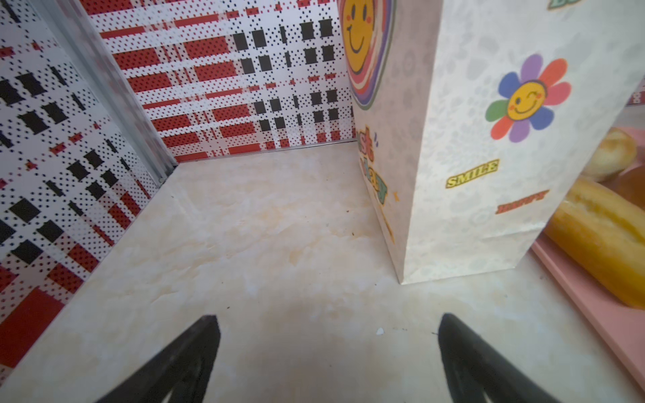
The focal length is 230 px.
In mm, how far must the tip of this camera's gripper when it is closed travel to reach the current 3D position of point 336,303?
120

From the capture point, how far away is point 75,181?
0.322m

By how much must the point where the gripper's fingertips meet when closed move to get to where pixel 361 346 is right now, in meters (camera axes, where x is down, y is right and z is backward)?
(0.058, 0.028, -0.086)

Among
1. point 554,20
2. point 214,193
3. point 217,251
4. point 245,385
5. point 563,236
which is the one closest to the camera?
point 554,20

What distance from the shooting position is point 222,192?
0.359m

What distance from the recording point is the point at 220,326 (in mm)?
206

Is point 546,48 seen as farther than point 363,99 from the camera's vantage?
No

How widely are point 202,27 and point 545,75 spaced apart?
43.6 centimetres

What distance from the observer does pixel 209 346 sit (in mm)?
100

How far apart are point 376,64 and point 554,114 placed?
0.102 m

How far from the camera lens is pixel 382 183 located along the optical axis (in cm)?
19.9

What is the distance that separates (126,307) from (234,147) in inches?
12.85

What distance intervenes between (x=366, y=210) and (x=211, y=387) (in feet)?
0.716

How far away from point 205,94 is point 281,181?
0.728ft

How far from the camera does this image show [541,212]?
165 mm

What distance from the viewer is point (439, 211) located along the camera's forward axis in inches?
6.08

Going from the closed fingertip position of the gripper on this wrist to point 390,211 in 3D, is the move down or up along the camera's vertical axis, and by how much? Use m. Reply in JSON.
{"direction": "up", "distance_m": 0.041}

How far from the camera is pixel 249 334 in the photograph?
19.7cm

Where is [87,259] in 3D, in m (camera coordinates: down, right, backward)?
(0.082, -0.348, -0.328)

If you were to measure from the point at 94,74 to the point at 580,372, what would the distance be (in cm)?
63.3

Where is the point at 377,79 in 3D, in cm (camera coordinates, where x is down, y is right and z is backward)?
(-7.8, 3.5, -15.6)

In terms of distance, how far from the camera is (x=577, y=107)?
0.118 meters

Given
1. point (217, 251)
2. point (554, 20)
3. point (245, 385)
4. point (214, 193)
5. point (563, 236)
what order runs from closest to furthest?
point (554, 20) < point (245, 385) < point (563, 236) < point (217, 251) < point (214, 193)

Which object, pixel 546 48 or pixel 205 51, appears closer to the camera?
pixel 546 48

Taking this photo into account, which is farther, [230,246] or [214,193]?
[214,193]

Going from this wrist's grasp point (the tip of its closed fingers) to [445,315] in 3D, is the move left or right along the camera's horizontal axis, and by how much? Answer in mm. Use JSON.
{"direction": "right", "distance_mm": 48}

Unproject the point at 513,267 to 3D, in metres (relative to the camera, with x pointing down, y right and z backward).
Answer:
(0.059, 0.174, -0.210)
